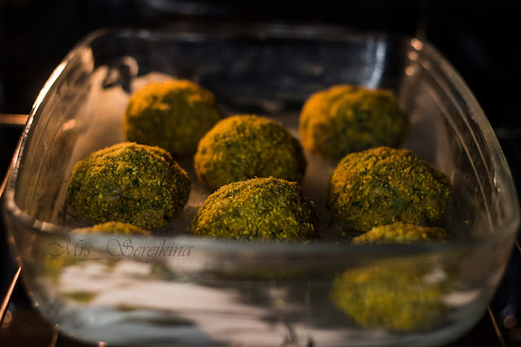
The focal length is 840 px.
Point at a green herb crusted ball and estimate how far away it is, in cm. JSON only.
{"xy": [257, 213], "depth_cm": 36.4}
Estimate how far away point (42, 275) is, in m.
0.329
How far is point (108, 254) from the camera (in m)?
0.314
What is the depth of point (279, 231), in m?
0.362
